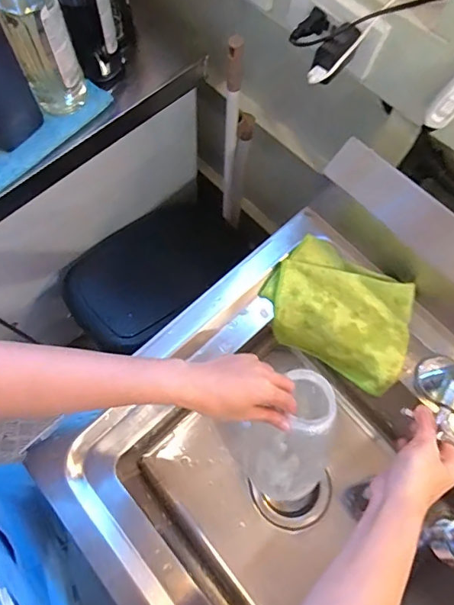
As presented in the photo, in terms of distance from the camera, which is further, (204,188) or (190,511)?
(204,188)

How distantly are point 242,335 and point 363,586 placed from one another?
0.892 ft

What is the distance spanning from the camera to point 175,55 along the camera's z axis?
777 millimetres

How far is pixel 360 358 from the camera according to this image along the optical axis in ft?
1.784

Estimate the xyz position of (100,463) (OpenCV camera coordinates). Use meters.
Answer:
(-0.143, 0.175, 0.499)

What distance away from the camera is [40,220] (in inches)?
26.79

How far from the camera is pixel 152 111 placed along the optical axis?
68.1 cm

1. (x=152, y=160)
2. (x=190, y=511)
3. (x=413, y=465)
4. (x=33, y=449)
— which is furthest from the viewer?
(x=152, y=160)

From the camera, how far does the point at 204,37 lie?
0.753 m

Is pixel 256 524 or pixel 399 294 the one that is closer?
pixel 399 294

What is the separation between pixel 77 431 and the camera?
50.3cm

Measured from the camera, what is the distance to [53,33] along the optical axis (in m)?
0.503

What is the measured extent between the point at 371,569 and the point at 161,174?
714 millimetres

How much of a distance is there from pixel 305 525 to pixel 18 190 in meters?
0.629

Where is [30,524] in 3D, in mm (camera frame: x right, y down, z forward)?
(-229, 252, 516)

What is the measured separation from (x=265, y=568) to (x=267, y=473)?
188mm

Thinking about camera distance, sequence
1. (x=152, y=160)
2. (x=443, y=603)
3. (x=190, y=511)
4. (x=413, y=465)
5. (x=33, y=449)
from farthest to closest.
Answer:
(x=152, y=160)
(x=190, y=511)
(x=443, y=603)
(x=33, y=449)
(x=413, y=465)

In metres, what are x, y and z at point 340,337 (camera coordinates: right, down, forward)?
(0.131, 0.038, 0.548)

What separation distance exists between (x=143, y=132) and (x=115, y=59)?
11.7cm

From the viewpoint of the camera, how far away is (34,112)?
614 mm

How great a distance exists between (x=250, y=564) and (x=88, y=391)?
0.417 meters

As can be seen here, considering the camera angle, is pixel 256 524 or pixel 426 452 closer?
pixel 426 452

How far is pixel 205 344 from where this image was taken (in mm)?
539
